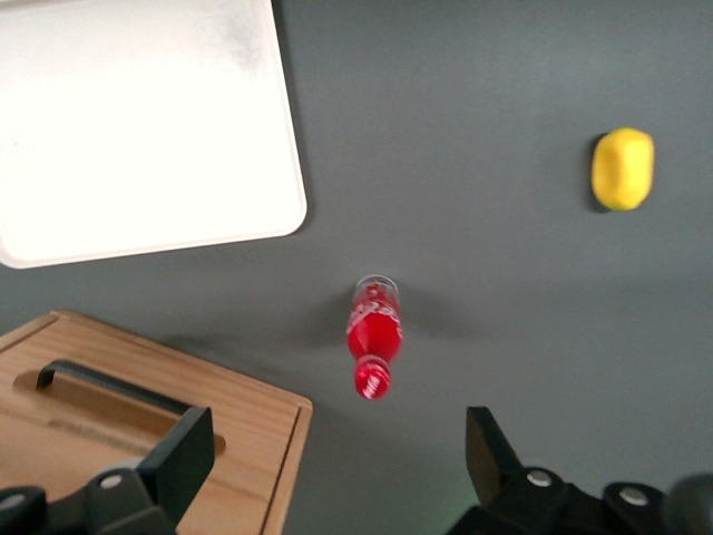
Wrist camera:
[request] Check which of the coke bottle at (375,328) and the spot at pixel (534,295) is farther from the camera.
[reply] the spot at pixel (534,295)
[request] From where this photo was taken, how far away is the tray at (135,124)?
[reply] 0.451 metres
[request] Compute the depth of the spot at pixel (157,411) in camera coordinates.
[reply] 0.433 metres
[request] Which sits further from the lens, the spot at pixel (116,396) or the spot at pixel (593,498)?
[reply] the spot at pixel (116,396)
